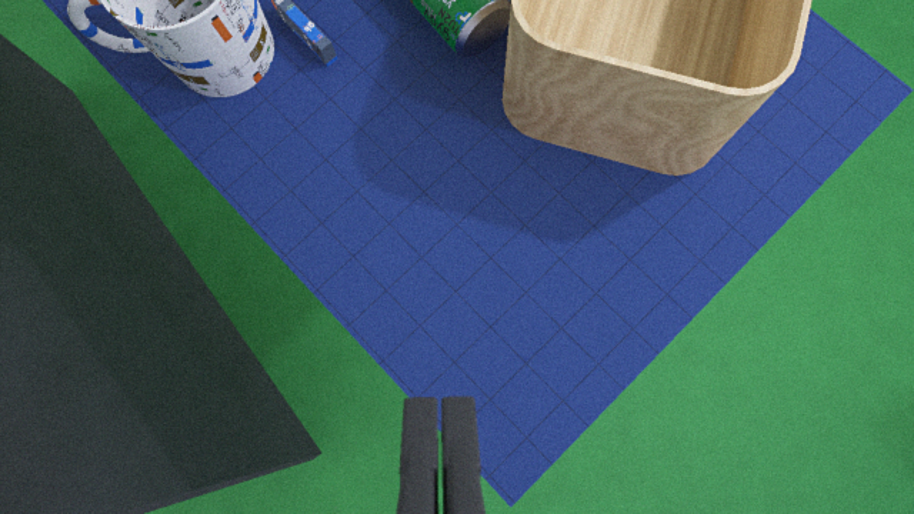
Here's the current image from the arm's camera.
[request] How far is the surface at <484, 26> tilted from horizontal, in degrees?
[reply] 89°.
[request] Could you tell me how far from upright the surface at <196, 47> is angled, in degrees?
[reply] 3°.
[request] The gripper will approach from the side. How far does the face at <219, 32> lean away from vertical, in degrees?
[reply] 3°.
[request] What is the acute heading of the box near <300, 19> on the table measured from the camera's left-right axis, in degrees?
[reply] 48°.
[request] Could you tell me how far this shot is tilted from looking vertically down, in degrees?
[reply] 13°.
